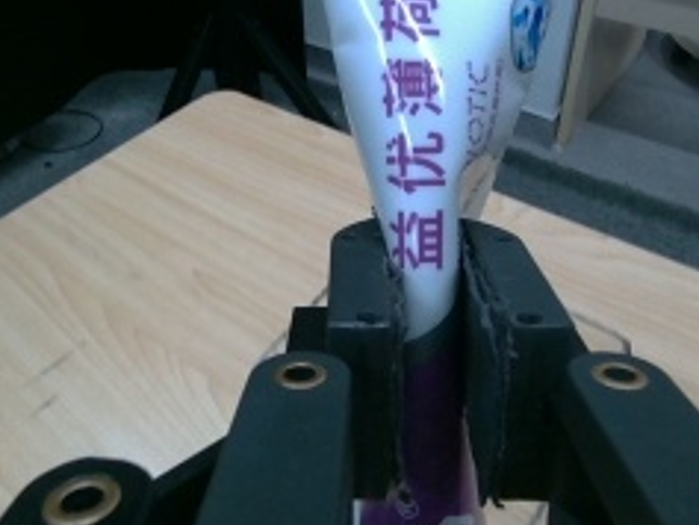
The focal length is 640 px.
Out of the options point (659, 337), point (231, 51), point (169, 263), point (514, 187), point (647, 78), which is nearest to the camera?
point (659, 337)

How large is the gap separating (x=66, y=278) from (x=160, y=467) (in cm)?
16.4

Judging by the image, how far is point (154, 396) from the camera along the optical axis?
0.36 m

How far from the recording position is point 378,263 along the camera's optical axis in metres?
0.09

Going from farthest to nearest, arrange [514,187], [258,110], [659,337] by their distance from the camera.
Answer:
1. [514,187]
2. [258,110]
3. [659,337]

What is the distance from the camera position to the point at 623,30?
5.067 ft

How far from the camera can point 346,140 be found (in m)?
0.53

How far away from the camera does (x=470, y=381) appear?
89 millimetres

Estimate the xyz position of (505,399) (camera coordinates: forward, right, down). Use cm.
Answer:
(7.6, 1.9, 1.6)

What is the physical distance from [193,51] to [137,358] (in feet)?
4.17

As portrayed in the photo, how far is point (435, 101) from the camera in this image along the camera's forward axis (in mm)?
83

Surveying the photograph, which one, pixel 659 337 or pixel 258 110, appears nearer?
pixel 659 337

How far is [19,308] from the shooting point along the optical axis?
0.41 metres

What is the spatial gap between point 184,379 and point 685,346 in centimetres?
28.6

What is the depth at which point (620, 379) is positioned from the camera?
7.1 centimetres

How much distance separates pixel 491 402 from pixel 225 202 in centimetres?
41.8

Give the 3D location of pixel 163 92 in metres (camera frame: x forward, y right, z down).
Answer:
(1.812, -0.527, -0.484)

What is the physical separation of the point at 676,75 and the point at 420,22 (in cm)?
192.0

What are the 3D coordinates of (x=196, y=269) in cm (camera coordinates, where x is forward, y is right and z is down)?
(42.9, -10.1, 0.4)

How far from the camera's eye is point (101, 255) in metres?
0.44

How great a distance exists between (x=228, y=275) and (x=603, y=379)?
369mm

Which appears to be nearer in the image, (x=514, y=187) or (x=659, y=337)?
(x=659, y=337)

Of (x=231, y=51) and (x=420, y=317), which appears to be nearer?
(x=420, y=317)
